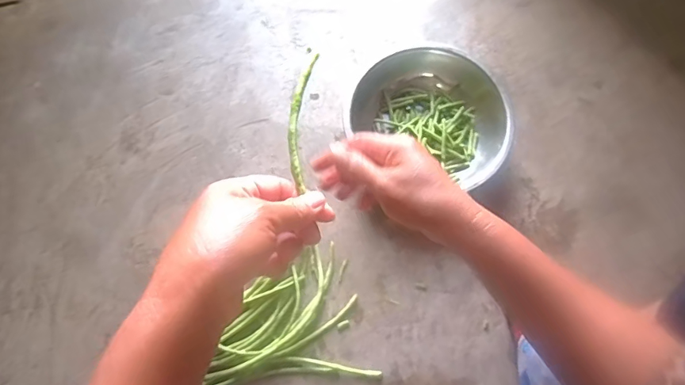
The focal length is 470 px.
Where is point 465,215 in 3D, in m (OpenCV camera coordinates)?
(0.091, 0.017, 0.347)

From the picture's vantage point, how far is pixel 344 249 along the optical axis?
731 millimetres

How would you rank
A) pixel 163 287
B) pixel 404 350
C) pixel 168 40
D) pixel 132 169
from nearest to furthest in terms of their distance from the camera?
pixel 163 287, pixel 404 350, pixel 132 169, pixel 168 40

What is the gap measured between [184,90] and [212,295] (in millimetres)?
666

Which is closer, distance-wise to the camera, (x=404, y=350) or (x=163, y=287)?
(x=163, y=287)

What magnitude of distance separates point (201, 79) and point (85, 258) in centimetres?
35.5

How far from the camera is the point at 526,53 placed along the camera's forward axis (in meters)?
0.838

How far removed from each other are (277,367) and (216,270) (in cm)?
47.5

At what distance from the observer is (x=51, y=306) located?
0.703 m

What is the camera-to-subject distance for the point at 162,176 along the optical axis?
2.515ft

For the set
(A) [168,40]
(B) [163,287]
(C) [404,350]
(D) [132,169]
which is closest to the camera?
(B) [163,287]

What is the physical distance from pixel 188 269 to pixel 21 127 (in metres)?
0.747

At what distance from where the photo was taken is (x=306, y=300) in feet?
2.301

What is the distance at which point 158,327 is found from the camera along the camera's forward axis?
22.6 centimetres

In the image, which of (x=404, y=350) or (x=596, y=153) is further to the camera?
(x=596, y=153)

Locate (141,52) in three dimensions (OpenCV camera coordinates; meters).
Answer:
(-0.366, -0.255, 0.853)

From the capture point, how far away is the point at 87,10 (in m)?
0.873

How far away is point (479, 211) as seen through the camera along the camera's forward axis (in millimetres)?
355

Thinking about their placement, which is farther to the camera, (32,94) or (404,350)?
(32,94)

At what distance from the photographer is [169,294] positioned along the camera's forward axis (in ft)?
0.759

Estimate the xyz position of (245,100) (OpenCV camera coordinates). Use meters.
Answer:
(-0.168, -0.160, 0.811)

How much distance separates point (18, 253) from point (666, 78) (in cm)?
111.9

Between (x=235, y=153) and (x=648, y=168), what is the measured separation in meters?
0.690
